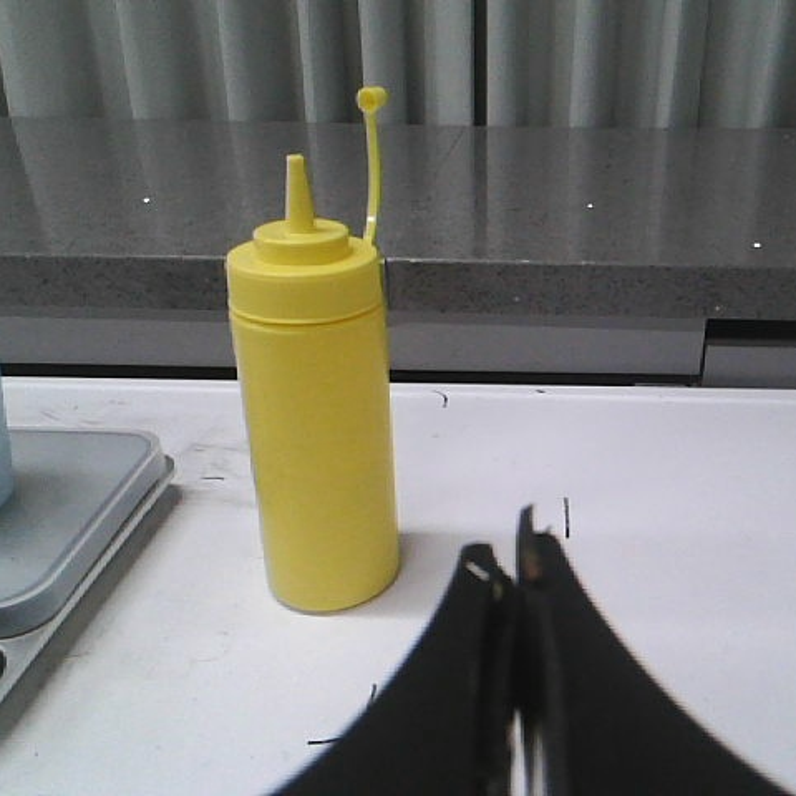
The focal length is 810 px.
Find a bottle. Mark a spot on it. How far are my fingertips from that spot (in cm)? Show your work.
Where the fingertips would meet: pixel (518, 602), depth: about 11.7 cm
Bottle: pixel (309, 332), depth: about 31.6 cm
Ahead = object depth - fingertip depth = 31.6 - 11.7 = 19.9 cm
Right of the fingertips: about -7.6 cm
Down from the fingertips: about -5.0 cm
Straight-line distance = sqrt(ahead^2 + right^2 + down^2) = sqrt(19.9^2 + (-7.6)^2 + (-5.0)^2) = 21.9 cm
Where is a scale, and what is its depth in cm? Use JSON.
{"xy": [83, 498], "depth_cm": 39.8}
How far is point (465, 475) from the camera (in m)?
0.49
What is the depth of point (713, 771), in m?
0.06
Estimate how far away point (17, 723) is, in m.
0.32
